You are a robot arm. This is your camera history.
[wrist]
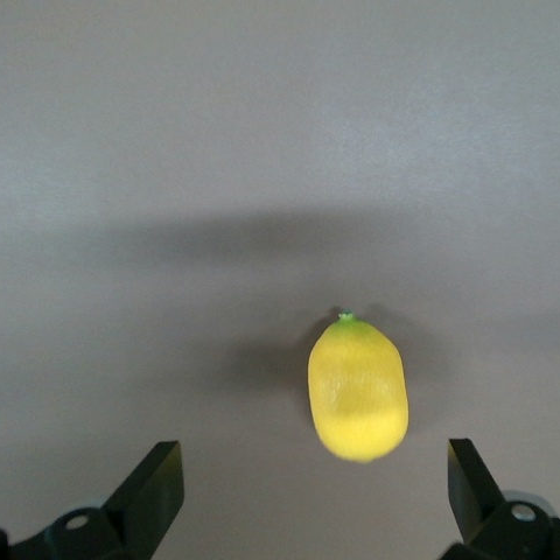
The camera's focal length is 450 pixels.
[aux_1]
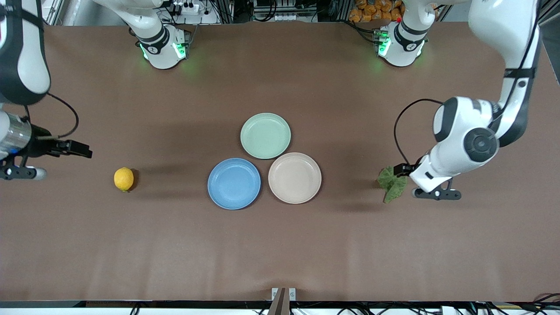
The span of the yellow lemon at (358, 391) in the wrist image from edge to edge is 59 mm.
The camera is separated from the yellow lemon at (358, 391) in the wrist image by 259 mm.
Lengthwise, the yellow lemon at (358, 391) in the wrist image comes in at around 92 mm.
